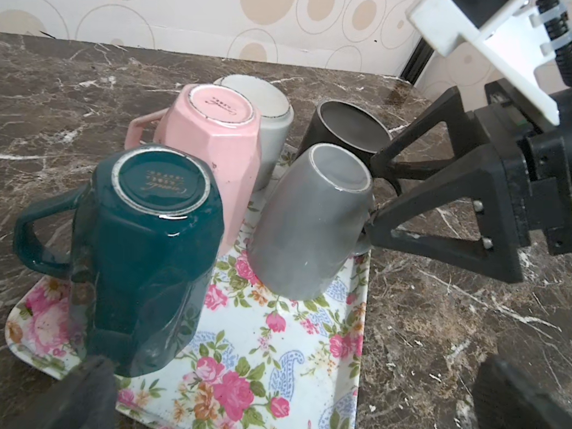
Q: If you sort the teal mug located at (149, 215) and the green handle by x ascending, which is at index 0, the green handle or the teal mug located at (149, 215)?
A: the green handle
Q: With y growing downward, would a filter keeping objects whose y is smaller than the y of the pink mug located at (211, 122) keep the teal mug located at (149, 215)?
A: no
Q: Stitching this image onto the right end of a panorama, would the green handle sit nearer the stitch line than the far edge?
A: yes
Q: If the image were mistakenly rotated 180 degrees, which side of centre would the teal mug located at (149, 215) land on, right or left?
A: right
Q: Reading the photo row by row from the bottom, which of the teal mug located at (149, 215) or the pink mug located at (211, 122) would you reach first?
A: the teal mug
